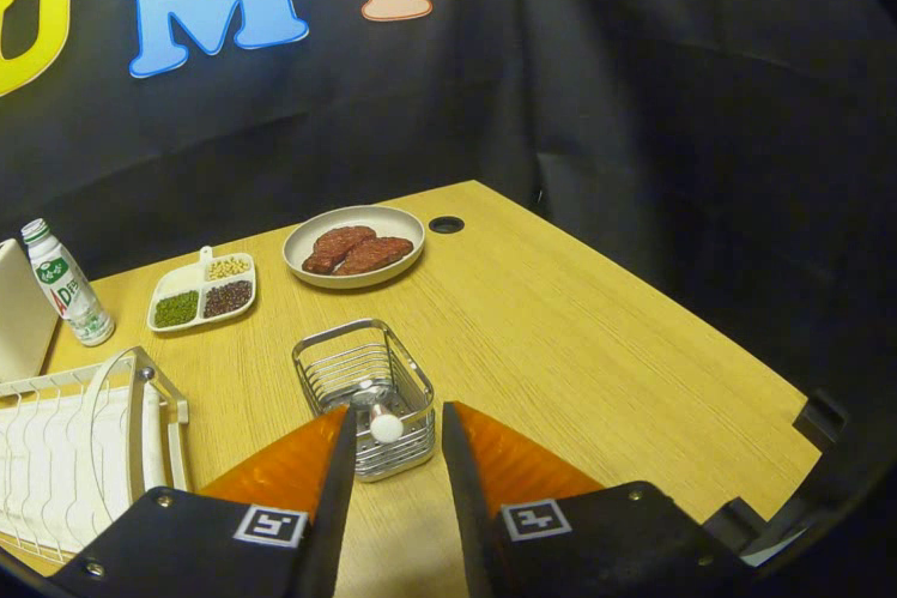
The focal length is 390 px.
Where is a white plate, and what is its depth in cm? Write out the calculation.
Position in the image: (391, 221)
Opposite edges: (283, 251), (422, 243)
Apparent size = sqrt((422 - 283)^2 + (251 - 243)^2) = 139 px
True size: about 19.2 cm
Depth = focal length * true size / apparent size = 390 * 19.2 / 139 = 53.9 cm
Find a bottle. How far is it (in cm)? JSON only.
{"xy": [71, 287], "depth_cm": 34.3}
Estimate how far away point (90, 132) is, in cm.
51.7
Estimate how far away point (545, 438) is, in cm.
23.5
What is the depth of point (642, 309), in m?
0.34
